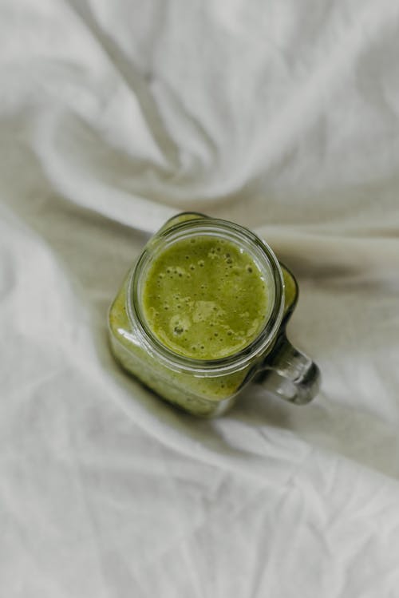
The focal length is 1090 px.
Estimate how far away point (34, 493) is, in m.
0.566
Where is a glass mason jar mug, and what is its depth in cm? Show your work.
Position in the image: (209, 318)
Opposite edges: (142, 252), (306, 402)
Size in pixels = sqrt((306 - 142)^2 + (402 - 252)^2) = 222 px
Real size: about 10.5 cm
Depth = focal length * real size / size in pixels = 1090 * 10.5 / 222 = 51.6 cm
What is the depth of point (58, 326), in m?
0.567
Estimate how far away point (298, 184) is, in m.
0.590
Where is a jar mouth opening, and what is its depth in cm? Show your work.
Position in the image: (260, 261)
Opposite edges: (191, 371), (225, 221)
Size in pixels = sqrt((225 - 191)^2 + (371 - 221)^2) = 154 px
Real size: about 7.1 cm
Depth = focal length * real size / size in pixels = 1090 * 7.1 / 154 = 50.3 cm
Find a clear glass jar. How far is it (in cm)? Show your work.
Position in the image: (220, 372)
Opposite edges: (123, 283), (316, 390)
Size in pixels = sqrt((316 - 123)^2 + (390 - 283)^2) = 221 px
Real size: about 10.4 cm
Depth = focal length * real size / size in pixels = 1090 * 10.4 / 221 = 51.3 cm
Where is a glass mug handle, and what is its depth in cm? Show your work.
Position in the image: (290, 373)
Opposite edges: (273, 348), (310, 401)
Size in pixels = sqrt((310 - 273)^2 + (401 - 348)^2) = 65 px
Real size: about 3.1 cm
Depth = focal length * real size / size in pixels = 1090 * 3.1 / 65 = 52.0 cm
